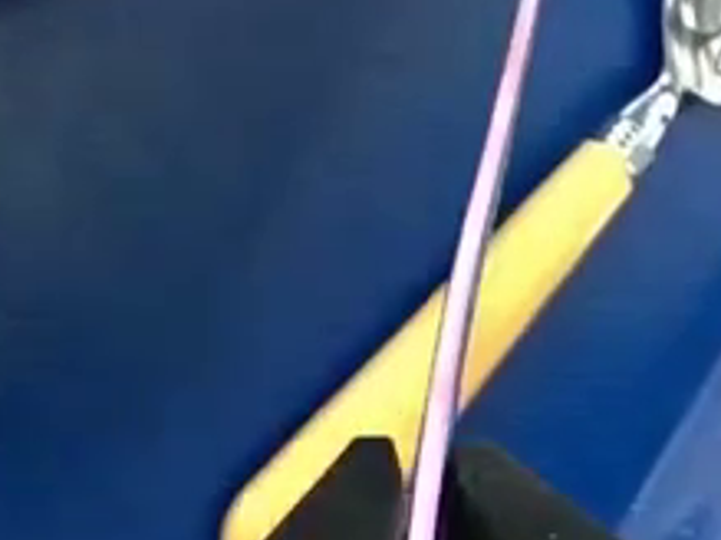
### Distance from camera to the spot at column 100, row 317: does it exceed 10cm?
yep

### Estimate depth: the spot at column 189, row 462. No need to be exact.
The z-distance from the camera to the spot at column 189, row 462 is 15cm.

### Give me the depth of the spot at column 265, row 495. No need to be exact.
The estimated depth of the spot at column 265, row 495 from the camera is 15cm.

### Work out how far the spot at column 324, row 90 is from the spot at column 189, row 462. No need to be exact.
Measured in 3D, the distance from the spot at column 324, row 90 to the spot at column 189, row 462 is 6cm.

